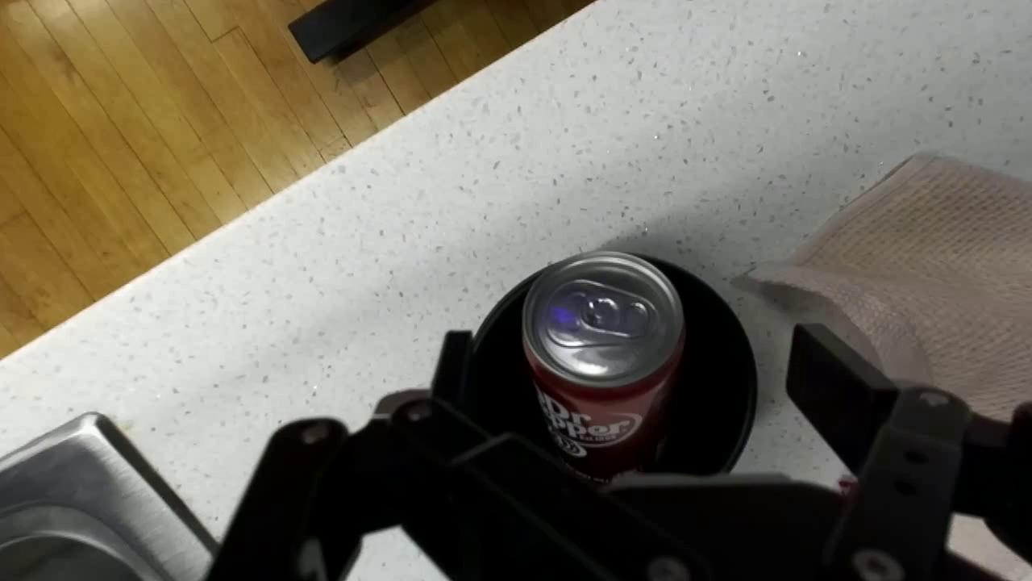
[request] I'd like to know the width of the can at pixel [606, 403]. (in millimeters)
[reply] It measures about 56mm.
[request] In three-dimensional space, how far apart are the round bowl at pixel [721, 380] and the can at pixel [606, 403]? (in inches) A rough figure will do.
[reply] About 3in.
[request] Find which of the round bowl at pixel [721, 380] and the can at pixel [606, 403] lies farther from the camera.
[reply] The farther one is the round bowl.
